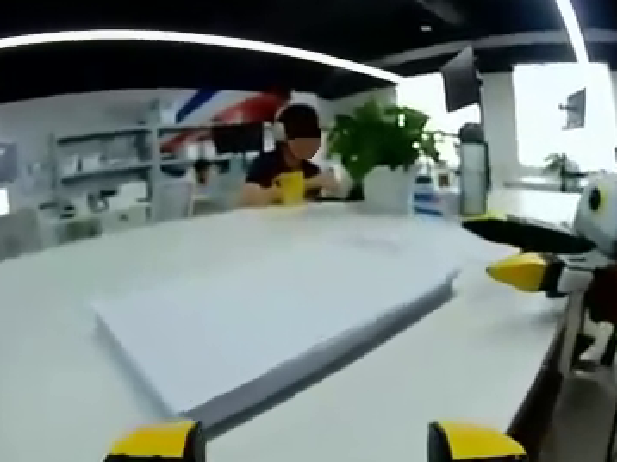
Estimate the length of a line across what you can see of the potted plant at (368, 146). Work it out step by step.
Real size ≈ 24.9 cm
Endpoints: (333, 129), (417, 171)
Apparent size = sqrt((417 - 333)^2 + (171 - 129)^2) = 94 px
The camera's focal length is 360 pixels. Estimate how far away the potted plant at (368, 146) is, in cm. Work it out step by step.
Distance from the camera = focal length * real size / apparent size = 360 * 24.9 / 94 = 95.4 cm
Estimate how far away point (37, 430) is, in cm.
15.9
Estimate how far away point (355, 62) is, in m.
5.14
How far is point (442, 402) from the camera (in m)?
0.18
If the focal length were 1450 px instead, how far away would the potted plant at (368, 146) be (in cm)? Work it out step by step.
Distance from the camera = focal length * real size / apparent size = 1450 * 24.9 / 94 = 384.1 cm
